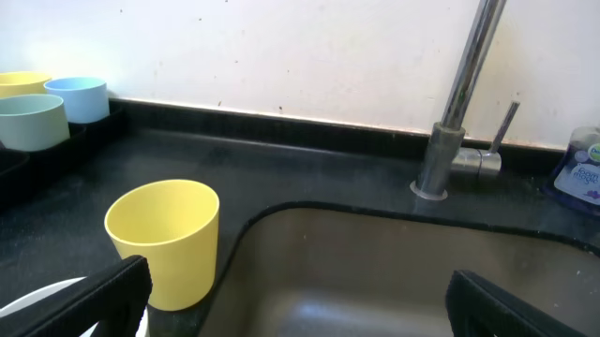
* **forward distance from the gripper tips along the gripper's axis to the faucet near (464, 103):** 28.2cm.
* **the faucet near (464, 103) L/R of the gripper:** Right.
